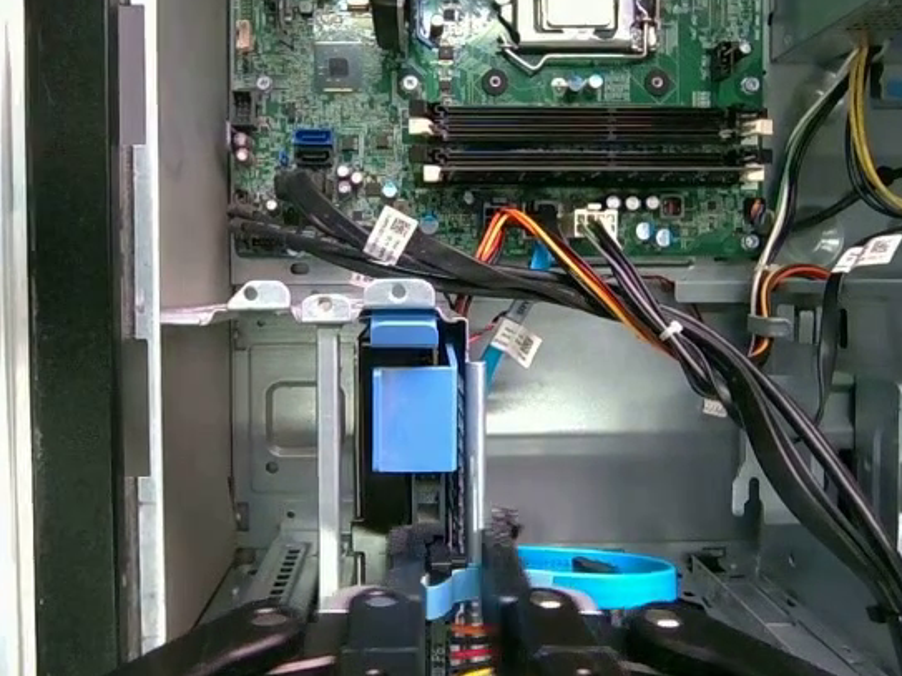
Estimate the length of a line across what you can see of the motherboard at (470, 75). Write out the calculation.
True size ≈ 24.5 cm
Opposite edges: (231, 75), (763, 75)
Size in the image = 763 - 231 = 532 px
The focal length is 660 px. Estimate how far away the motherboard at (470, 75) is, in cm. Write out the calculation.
Distance from the camera = focal length * true size / size in the image = 660 * 24.5 / 532 = 30.4 cm
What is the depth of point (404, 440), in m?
0.16
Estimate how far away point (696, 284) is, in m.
0.31
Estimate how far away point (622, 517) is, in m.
0.32
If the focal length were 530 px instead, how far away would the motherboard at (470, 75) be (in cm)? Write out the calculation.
Distance from the camera = focal length * true size / size in the image = 530 * 24.5 / 532 = 24.4 cm
